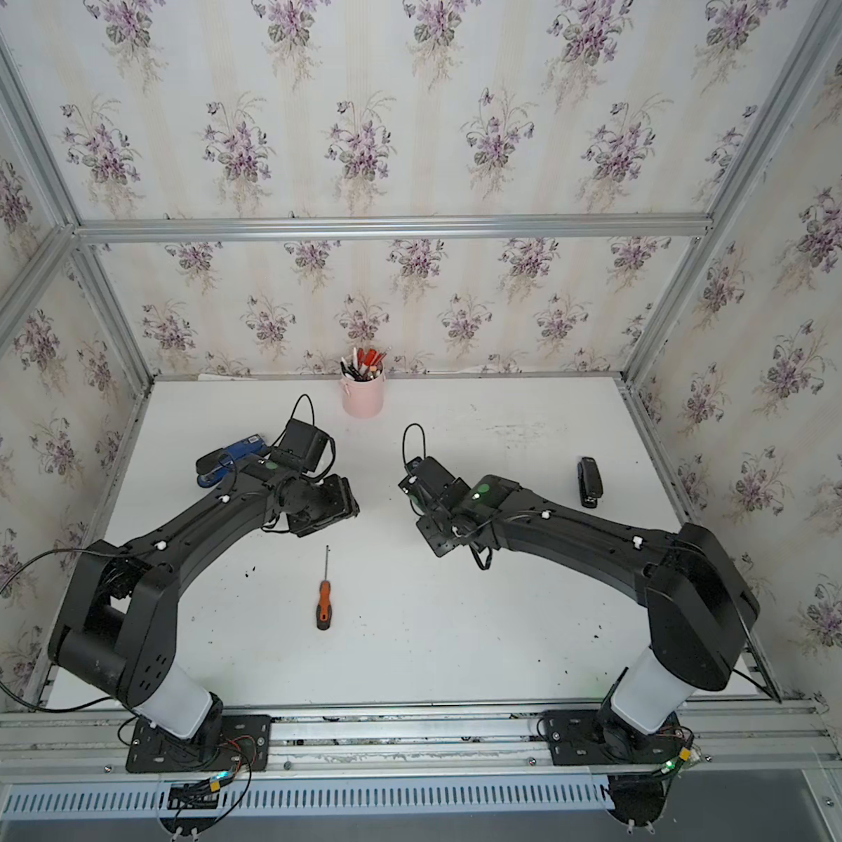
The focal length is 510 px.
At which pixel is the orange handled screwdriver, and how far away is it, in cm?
(324, 610), 85.2 cm
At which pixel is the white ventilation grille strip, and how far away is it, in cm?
(515, 798), 71.3 cm
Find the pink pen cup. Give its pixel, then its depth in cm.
(361, 399), 114.0 cm
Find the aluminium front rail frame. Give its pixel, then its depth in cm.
(746, 745), 76.0 cm
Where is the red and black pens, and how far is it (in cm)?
(364, 365), 111.0 cm
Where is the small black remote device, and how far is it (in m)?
(589, 476), 1.011 m
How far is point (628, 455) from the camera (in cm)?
109.8
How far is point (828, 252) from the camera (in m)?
0.76
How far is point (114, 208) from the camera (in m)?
0.95
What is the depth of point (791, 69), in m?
0.78
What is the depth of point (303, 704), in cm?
78.7
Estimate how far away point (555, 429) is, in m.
1.14
